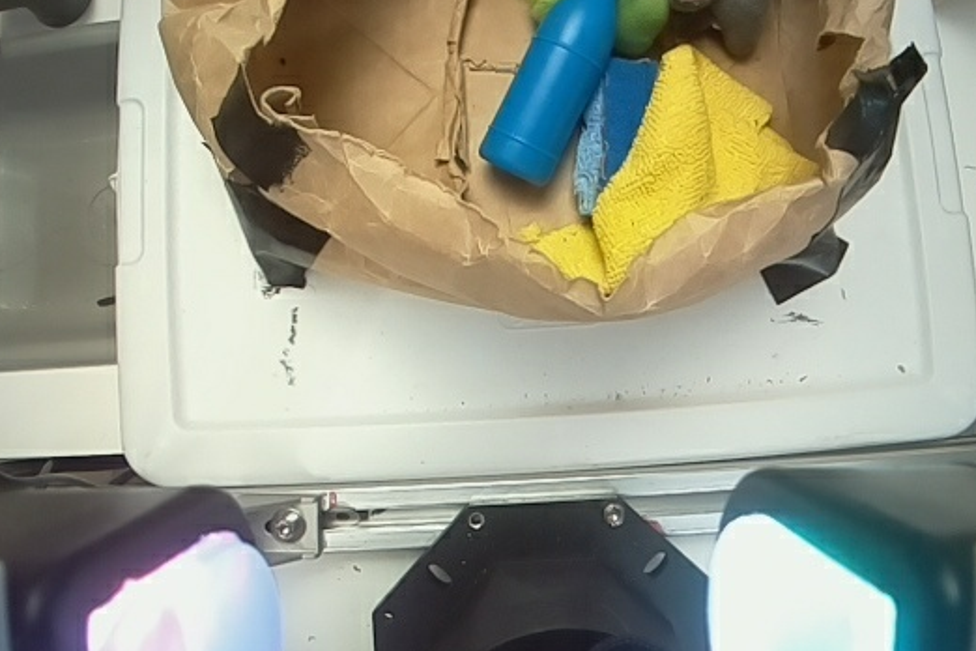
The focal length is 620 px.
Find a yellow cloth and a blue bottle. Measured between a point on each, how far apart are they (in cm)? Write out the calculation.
Yellow cloth: at (709, 148), depth ≈ 24.7 cm
Blue bottle: at (563, 66), depth ≈ 24.9 cm
Gap across the image ≈ 6.8 cm
Depth gap = 24.9 - 24.7 = 0.2 cm
Straight-line distance = √(gap across the image² + depth gap²) = √(6.8² + 0.2²) = 6.8 cm
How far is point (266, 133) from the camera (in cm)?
16.7
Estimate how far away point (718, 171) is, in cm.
26.3
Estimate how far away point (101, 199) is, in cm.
37.2
